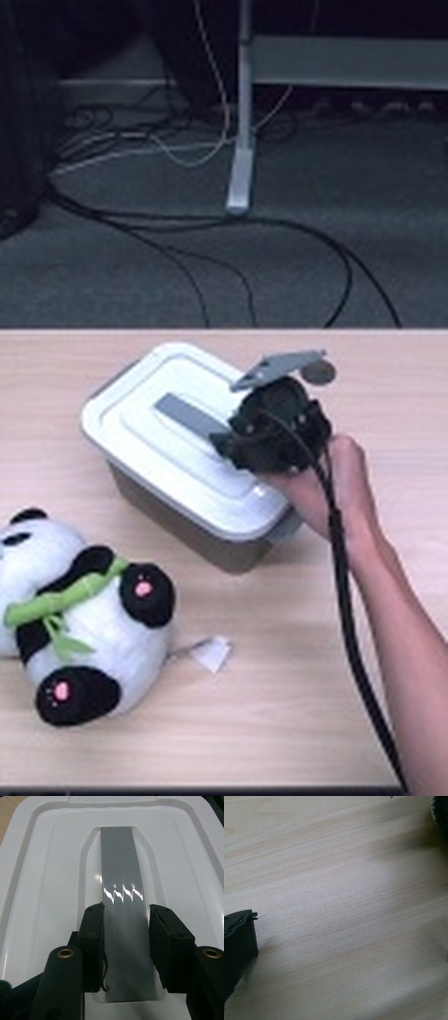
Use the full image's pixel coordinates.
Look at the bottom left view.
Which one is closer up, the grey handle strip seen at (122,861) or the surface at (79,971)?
surface at (79,971)
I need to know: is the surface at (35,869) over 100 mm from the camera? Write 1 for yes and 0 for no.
1
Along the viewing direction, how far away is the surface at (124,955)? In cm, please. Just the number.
11.9
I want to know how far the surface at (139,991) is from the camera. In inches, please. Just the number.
4.1
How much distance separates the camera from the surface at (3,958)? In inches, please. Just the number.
5.4
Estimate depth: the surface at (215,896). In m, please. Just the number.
0.180
